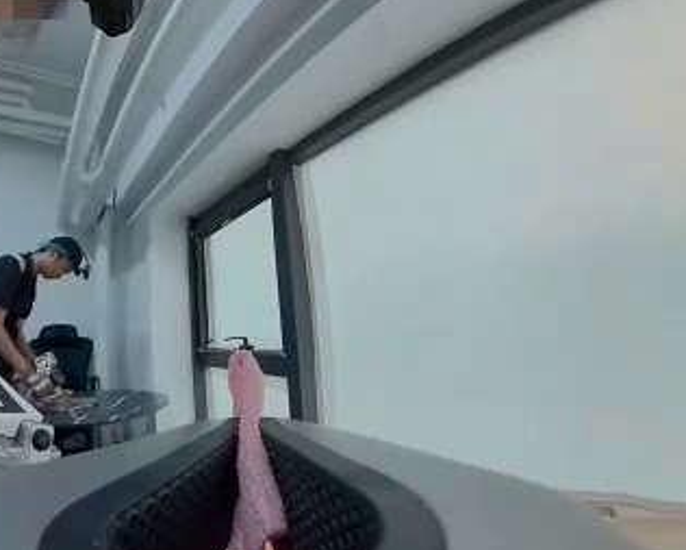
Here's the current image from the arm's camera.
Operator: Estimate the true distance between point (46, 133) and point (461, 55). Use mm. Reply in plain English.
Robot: roughly 2746 millimeters
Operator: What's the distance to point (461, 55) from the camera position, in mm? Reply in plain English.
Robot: 826 millimeters, roughly.
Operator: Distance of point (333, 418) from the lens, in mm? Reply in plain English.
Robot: It's 1209 millimeters away.
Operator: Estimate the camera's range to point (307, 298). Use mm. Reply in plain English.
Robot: I'd say 1247 millimeters.
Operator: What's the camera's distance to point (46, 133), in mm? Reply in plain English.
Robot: It's roughly 1705 millimeters from the lens.
